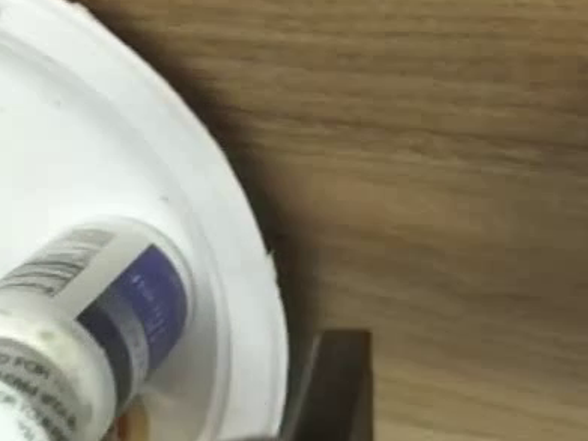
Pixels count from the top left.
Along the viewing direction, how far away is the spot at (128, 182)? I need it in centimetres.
Roughly 32.4 cm

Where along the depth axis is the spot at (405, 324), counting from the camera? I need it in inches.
Roughly 12.7 in

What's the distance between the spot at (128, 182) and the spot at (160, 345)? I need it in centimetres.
Roughly 4.8 cm

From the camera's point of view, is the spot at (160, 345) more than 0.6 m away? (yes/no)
No

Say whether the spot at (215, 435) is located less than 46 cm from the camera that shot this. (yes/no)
Yes

